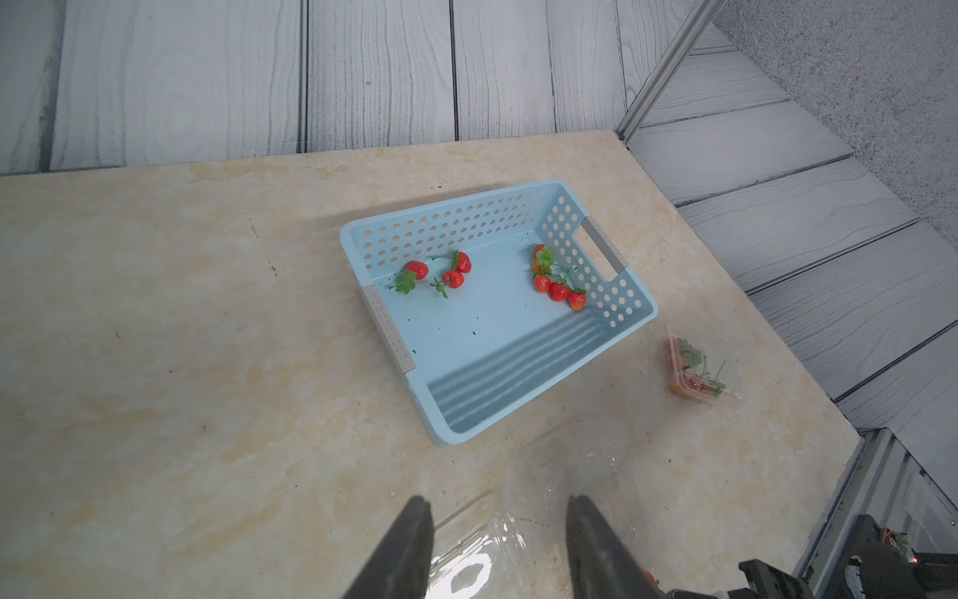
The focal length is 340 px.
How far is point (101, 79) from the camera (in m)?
0.30
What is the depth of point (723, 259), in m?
0.69
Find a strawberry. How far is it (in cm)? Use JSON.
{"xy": [540, 281], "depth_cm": 43.6}
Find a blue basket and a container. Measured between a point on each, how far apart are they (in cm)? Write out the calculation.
Blue basket: pixel (484, 348), depth ≈ 38.0 cm
Container: pixel (700, 354), depth ≈ 47.4 cm
Difference across the image ≈ 30.4 cm
Depth difference = 47.4 − 38.0 = 9.4 cm
Distance = √(difference across the image² + depth difference²) = √(30.4² + 9.4²) = 31.8 cm
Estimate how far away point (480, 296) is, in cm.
41.3
